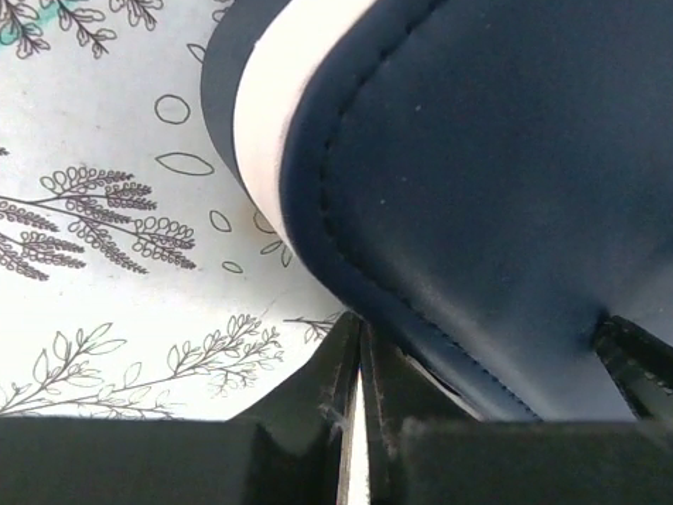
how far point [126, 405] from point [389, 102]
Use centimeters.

About 10 centimeters.

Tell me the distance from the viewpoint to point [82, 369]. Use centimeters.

About 12 centimeters.

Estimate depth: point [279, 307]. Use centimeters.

About 14 centimeters.

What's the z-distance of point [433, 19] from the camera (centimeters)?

About 6 centimeters.

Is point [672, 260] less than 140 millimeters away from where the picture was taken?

Yes.

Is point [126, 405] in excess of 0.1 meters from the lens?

Yes.

